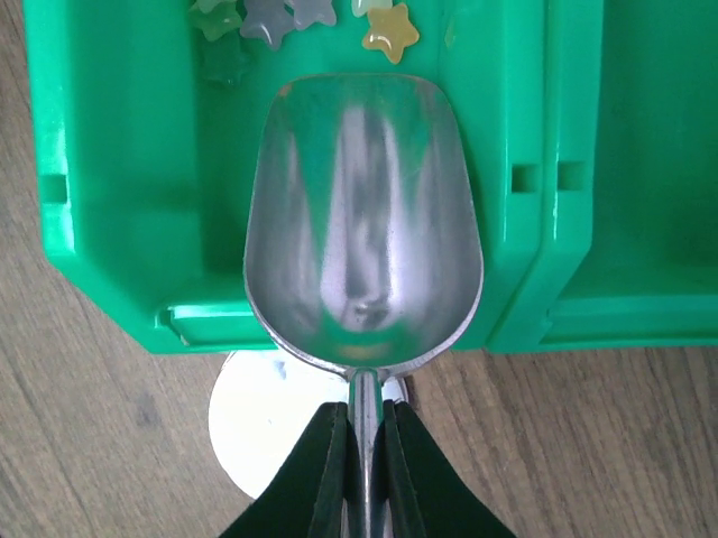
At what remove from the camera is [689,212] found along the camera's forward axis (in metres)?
0.178

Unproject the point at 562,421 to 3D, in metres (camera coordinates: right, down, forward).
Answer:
(0.091, 0.068, 0.192)

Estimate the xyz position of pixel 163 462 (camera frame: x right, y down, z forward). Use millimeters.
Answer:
(-87, 87, 195)

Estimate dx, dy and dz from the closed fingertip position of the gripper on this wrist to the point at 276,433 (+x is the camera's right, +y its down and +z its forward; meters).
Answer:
(-0.035, 0.034, 0.085)

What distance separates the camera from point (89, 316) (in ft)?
0.616

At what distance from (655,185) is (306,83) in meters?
0.146

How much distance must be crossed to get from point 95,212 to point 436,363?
139 mm

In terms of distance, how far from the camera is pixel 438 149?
0.416 ft

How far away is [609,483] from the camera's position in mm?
195

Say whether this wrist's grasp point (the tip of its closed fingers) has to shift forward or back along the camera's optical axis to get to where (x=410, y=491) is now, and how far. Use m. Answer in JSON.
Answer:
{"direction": "back", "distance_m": 0.038}

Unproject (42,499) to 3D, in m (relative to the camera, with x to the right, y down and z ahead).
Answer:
(-0.143, 0.105, 0.197)

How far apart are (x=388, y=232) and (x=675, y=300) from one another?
97 mm

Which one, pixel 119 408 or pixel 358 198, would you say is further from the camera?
pixel 119 408

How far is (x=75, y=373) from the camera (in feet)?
0.625

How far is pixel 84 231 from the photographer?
10.9 centimetres

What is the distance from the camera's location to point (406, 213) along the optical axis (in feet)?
0.392

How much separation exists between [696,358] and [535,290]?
128 mm

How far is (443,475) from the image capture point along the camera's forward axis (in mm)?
61

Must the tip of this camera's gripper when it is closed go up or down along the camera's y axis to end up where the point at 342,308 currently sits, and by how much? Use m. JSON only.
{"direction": "up", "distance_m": 0.024}

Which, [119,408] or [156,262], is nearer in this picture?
[156,262]

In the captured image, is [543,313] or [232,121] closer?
[543,313]

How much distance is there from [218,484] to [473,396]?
121 millimetres

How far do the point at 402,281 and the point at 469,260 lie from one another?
18mm

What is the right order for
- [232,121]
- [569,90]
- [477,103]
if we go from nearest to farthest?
[569,90] → [477,103] → [232,121]

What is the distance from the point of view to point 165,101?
0.149m

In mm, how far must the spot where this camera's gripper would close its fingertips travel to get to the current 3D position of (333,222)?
54

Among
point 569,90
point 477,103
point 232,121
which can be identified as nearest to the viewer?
point 569,90
